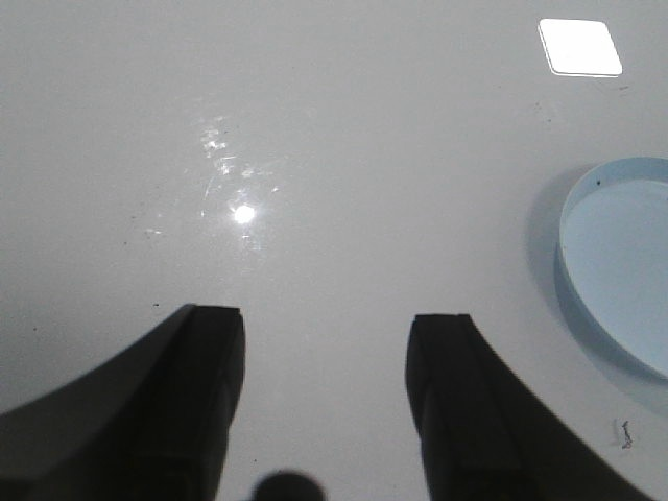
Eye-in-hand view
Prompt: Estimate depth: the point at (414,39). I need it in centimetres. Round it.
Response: 49 cm

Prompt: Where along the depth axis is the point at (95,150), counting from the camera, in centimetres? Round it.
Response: 40 cm

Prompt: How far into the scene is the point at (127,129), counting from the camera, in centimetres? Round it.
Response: 41 cm

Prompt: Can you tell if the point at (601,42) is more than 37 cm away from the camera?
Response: Yes

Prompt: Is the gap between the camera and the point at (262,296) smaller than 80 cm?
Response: Yes

